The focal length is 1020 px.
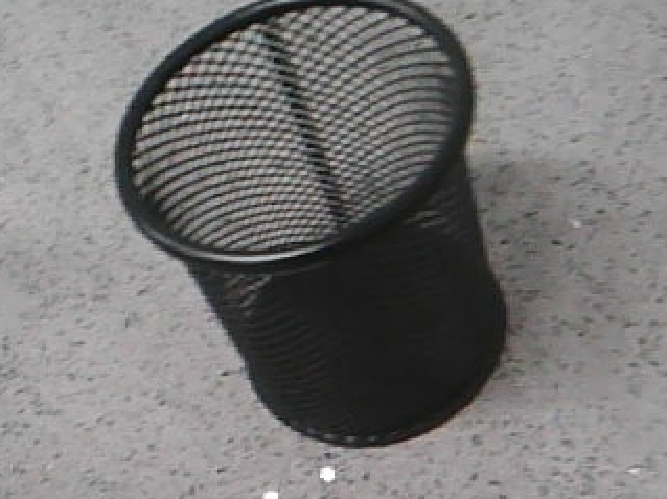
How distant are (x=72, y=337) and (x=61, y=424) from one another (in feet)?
0.12

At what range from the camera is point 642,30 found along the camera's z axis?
0.37 metres

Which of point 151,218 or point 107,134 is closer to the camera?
point 151,218

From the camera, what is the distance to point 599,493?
27.1 cm

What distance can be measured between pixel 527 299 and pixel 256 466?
3.81 inches

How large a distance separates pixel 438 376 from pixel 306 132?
0.269 ft

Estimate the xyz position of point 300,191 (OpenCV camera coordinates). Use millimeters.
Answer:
(-11, -18, 322)

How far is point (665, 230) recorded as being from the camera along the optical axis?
317 mm

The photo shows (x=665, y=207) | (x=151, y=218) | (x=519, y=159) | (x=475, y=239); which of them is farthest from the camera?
(x=519, y=159)

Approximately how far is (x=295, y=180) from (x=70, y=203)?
0.12m

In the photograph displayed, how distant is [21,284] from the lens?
374mm

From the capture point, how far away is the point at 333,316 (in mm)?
244

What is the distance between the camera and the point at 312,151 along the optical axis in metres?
0.31

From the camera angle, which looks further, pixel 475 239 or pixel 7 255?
pixel 7 255

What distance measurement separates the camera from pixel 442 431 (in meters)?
0.29

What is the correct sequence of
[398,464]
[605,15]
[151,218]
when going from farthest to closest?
[605,15] > [398,464] > [151,218]

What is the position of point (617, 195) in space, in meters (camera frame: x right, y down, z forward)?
(0.089, -0.017, 0.330)

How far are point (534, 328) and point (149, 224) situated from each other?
0.13 meters

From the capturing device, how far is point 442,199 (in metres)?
0.23

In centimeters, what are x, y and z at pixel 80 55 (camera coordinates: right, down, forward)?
(-11.1, -8.5, 45.2)

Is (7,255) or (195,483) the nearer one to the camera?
(195,483)

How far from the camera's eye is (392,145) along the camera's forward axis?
0.31m

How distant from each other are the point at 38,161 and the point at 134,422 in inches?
5.58
